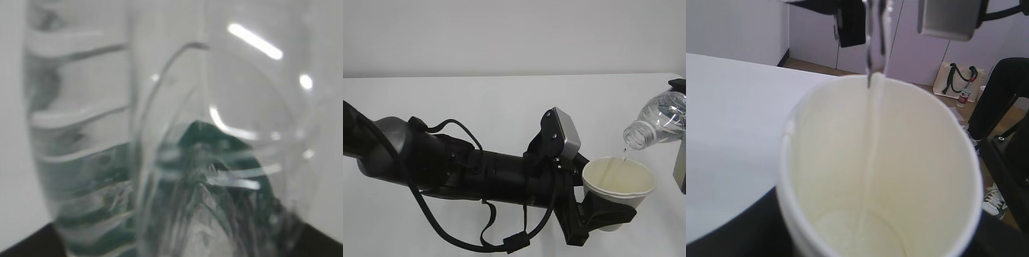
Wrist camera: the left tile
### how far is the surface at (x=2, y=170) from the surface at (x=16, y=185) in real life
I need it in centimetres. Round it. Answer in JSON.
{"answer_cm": 2}

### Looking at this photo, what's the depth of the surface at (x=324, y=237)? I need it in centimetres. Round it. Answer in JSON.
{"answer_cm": 7}

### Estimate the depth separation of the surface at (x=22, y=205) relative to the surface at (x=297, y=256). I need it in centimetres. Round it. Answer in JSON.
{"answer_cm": 26}

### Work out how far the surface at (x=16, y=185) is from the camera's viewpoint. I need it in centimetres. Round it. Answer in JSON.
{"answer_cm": 33}

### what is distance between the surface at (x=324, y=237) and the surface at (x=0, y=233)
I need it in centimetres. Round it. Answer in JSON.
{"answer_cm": 35}

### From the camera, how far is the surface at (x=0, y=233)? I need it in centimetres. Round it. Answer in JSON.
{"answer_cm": 32}

